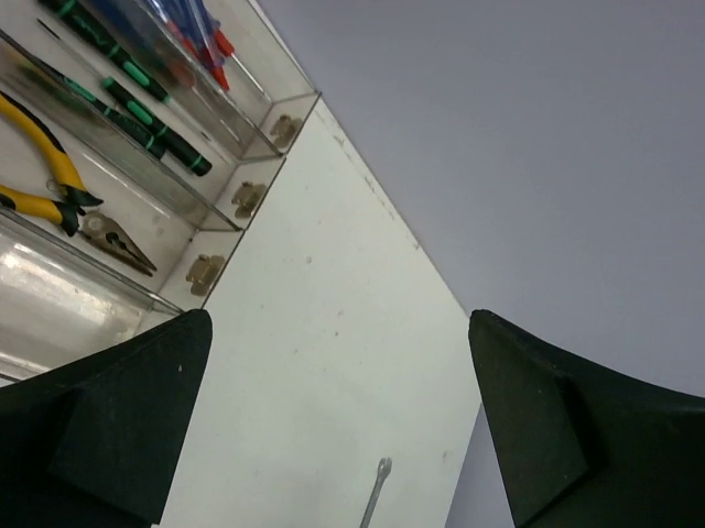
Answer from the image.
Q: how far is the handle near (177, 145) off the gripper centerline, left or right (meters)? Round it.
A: left: 0.14 m
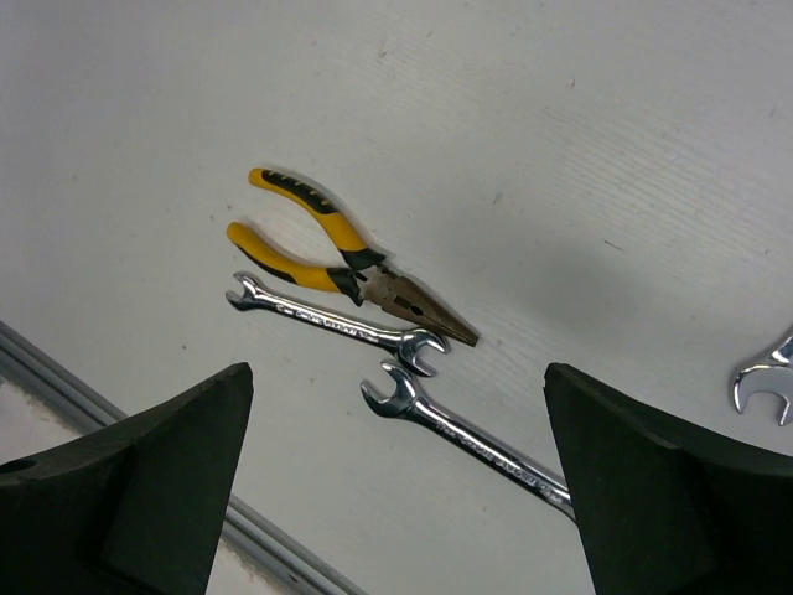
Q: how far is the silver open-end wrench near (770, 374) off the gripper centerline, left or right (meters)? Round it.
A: right: 0.18 m
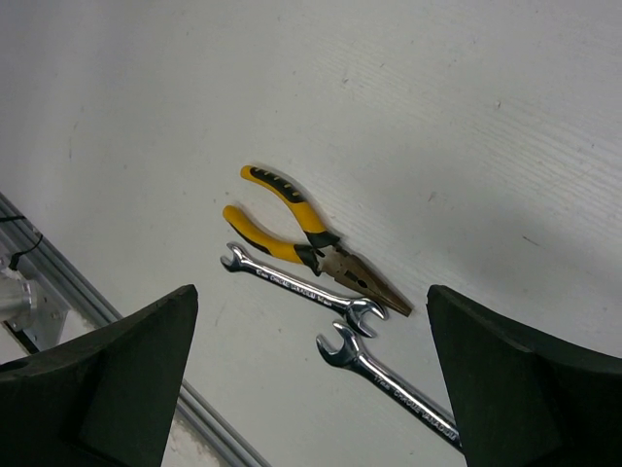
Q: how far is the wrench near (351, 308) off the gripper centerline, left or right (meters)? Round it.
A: right: 0.03 m
